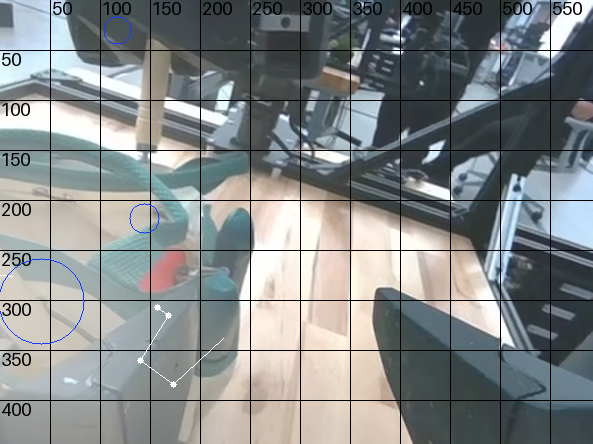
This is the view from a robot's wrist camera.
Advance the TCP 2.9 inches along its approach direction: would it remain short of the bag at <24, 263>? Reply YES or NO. NO
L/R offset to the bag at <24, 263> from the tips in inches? Left by 3.7 inches
